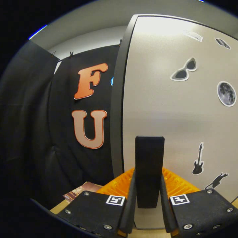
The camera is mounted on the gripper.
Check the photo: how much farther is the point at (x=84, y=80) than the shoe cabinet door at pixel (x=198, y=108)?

about 66 cm

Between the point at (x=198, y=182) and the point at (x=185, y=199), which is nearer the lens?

the point at (x=185, y=199)

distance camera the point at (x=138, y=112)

about 14 cm

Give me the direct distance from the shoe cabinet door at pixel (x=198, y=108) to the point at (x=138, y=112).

about 8 cm

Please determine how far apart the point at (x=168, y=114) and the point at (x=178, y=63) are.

about 9 cm

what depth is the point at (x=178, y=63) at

about 12 cm

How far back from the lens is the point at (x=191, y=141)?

about 11 cm

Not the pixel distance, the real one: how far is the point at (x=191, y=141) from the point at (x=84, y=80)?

about 84 cm

